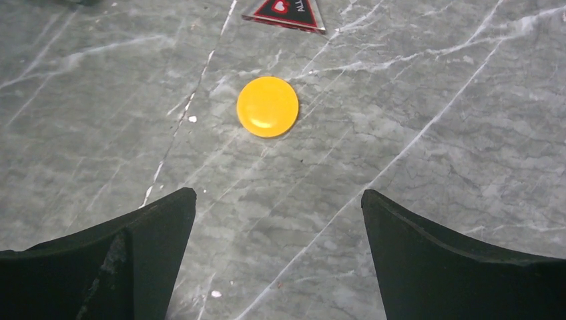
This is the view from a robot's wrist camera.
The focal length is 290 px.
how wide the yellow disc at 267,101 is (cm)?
4.9
